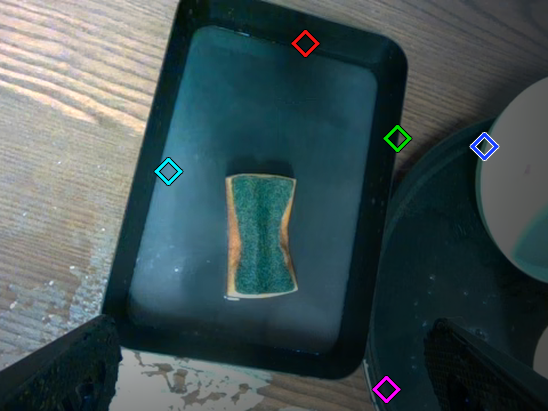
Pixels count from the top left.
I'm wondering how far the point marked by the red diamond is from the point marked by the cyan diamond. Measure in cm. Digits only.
16.3
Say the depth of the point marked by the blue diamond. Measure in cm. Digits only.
31.5
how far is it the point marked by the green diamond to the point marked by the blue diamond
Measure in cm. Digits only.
8.2
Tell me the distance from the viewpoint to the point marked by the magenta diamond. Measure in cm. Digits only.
30.2
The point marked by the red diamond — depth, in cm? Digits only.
32.4
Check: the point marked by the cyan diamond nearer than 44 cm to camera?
Yes
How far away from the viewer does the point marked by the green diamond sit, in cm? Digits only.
29.8
